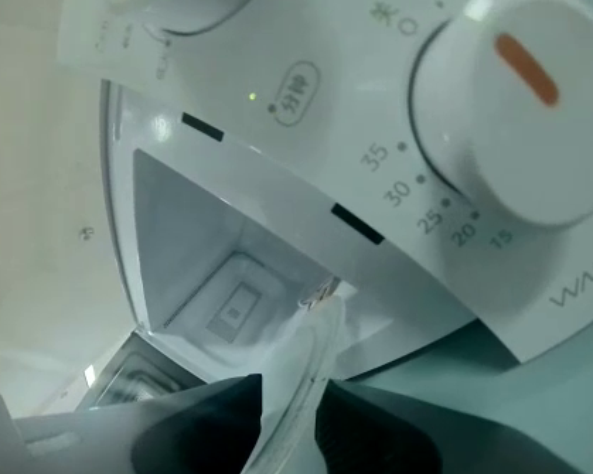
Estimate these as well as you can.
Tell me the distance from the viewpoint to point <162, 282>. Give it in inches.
8.6 in.
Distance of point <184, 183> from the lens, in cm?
Looks like 16.6 cm.
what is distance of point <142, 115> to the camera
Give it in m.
That's 0.090 m.
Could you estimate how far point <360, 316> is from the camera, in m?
0.123 m from the camera.
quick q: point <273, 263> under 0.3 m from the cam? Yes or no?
no
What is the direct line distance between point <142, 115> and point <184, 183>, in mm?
It's about 80 mm.
